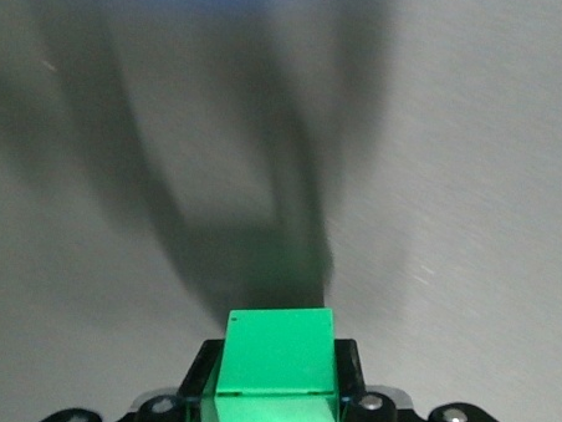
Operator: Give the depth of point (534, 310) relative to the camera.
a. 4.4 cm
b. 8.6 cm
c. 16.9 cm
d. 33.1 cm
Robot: c
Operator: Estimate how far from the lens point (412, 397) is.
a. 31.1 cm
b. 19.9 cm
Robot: b
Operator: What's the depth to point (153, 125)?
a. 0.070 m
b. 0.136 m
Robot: b
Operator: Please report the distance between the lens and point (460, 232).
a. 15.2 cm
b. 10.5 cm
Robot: a
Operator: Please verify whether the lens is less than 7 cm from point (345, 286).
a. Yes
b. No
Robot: b
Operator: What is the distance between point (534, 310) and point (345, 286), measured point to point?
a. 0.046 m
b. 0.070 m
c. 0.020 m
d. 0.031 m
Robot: b
